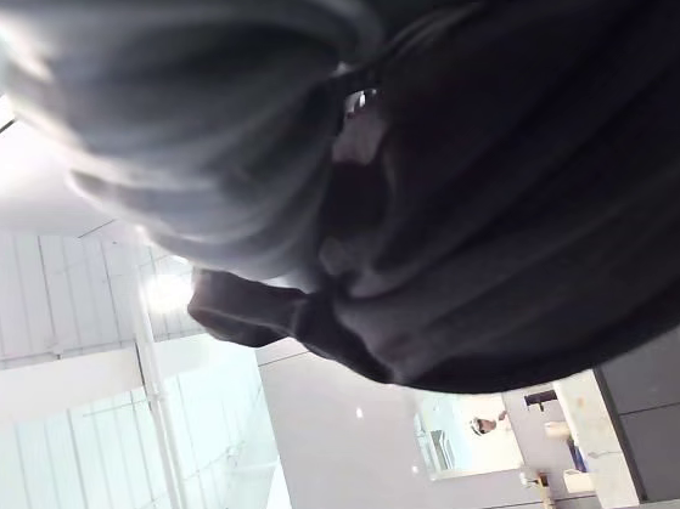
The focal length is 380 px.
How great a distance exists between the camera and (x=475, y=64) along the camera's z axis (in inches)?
2.93

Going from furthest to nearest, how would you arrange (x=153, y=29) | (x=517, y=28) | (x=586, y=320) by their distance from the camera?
(x=586, y=320) → (x=517, y=28) → (x=153, y=29)

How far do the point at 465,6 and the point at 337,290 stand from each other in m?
0.063

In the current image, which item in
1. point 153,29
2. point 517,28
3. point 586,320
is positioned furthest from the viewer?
point 586,320

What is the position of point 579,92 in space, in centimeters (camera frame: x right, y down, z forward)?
(4.6, -3.1, 7.5)

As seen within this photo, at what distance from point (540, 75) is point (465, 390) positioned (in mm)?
79

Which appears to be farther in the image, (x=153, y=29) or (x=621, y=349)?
(x=621, y=349)

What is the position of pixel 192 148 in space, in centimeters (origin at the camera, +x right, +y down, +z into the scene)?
(-2.4, -1.7, 6.4)

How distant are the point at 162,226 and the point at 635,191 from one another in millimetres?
103

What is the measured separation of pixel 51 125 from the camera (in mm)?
65

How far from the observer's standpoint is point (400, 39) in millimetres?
73

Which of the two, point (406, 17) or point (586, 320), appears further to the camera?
point (586, 320)

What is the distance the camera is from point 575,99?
0.076 metres

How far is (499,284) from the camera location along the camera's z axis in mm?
93

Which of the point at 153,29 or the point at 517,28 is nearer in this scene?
the point at 153,29

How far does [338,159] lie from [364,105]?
13mm

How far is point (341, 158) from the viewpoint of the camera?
9.0cm

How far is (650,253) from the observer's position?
0.293 feet

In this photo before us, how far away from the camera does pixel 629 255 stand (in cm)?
9.0

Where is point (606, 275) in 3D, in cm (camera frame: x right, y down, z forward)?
(6.3, 0.5, 9.2)

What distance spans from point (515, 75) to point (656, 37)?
30mm

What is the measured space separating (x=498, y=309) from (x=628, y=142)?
0.044 meters

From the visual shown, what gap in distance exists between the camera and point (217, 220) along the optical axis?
3.12 inches
